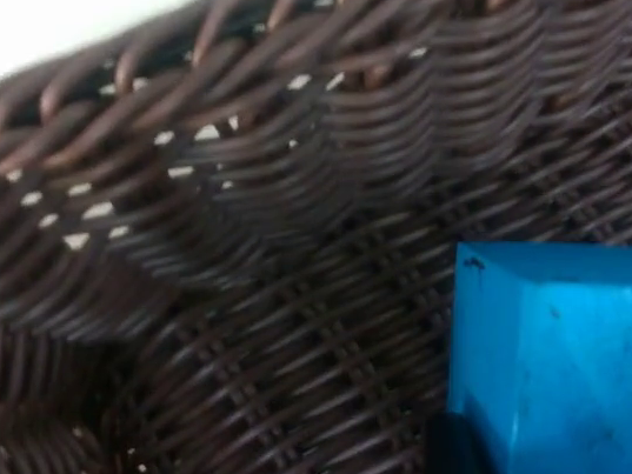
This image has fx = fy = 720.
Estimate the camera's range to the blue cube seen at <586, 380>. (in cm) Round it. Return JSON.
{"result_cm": 9}
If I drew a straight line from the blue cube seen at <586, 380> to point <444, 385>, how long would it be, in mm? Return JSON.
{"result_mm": 63}
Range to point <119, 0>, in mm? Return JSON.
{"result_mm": 179}
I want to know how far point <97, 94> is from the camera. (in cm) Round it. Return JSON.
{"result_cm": 11}
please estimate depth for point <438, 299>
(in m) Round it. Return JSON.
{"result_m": 0.16}
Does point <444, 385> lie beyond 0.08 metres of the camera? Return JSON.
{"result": true}
